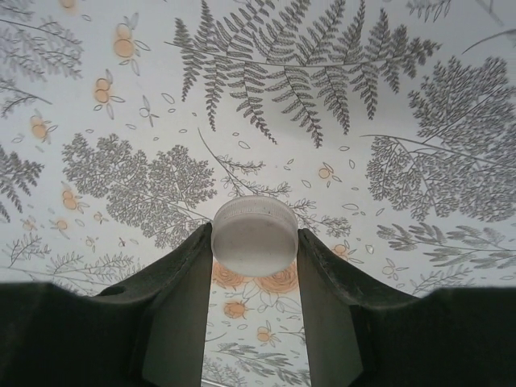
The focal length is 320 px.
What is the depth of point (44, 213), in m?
0.27
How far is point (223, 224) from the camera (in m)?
0.14
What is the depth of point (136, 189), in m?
0.24
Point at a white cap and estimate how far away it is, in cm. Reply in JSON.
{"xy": [254, 234], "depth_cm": 13.5}
